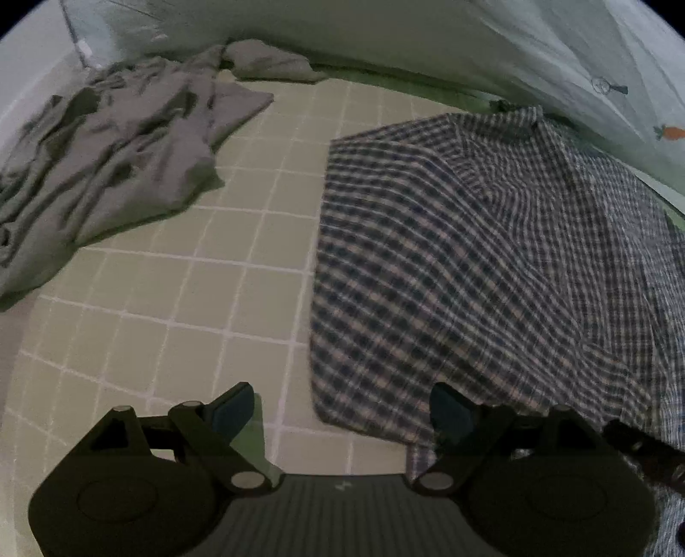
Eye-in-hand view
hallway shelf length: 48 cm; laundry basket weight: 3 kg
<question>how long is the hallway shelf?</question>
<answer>the hallway shelf is 48 cm long.</answer>
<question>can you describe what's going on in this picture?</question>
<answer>a black two-fingered gripper is hovering over a pale surface with a grid of light lines. there's a dark checked piece of clothing or cloth partly folded on it, and a crumpled grey cloth off to the left. some pale fabric with little printed pictures runs along the top.</answer>
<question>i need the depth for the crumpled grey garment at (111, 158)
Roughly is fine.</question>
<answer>20 centimetres</answer>
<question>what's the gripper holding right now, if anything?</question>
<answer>it doesn't look like it's holding anything, its fingers are wide open.</answer>
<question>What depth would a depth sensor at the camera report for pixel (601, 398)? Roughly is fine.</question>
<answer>17 centimetres</answer>
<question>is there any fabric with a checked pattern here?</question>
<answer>yes, there's a dark checked cloth with lighter lines.</answer>
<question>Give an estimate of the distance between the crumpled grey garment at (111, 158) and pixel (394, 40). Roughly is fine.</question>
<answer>33 centimetres</answer>
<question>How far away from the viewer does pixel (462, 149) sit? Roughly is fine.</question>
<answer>27 centimetres</answer>
